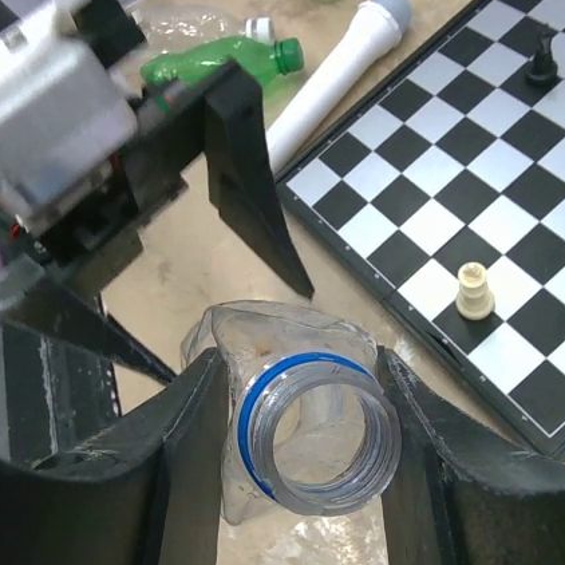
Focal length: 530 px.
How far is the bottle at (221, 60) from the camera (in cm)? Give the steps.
Real size ≈ 15.0 cm
Endpoints: (156, 58), (303, 63)
Size in the image = √((303 - 156)² + (63 - 58)²) = 147 px
Depth = focal length · real size / size in the image = 530 · 15.0 / 147 = 54.1 cm
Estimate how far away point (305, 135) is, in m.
0.478
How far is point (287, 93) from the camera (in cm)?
52.3
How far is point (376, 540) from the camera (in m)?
0.353
